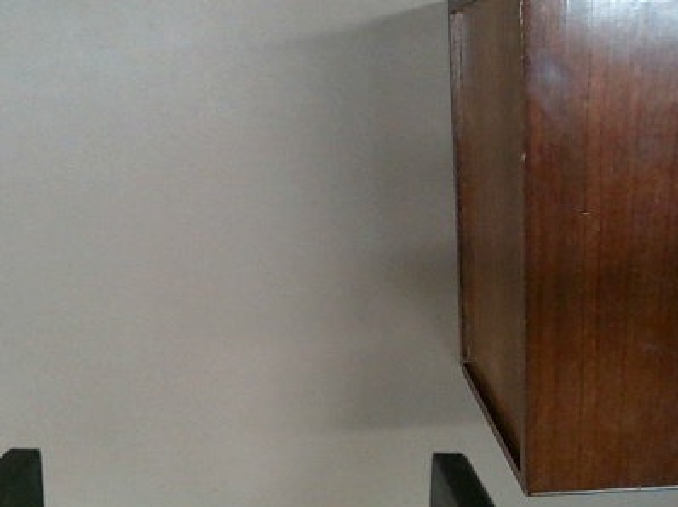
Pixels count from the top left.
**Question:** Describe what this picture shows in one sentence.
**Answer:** A glossy brown wooden cabinet or box stands out on the right against a plain pale wall, with two dark gripper fingertips at the bottom edge.

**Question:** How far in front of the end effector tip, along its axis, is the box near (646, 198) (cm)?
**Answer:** 23.6 cm

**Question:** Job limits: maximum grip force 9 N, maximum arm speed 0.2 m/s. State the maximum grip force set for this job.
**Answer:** 9 N

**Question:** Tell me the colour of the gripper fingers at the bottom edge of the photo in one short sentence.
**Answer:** The gripper fingers are black.

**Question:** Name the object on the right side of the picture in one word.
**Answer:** Cabinet

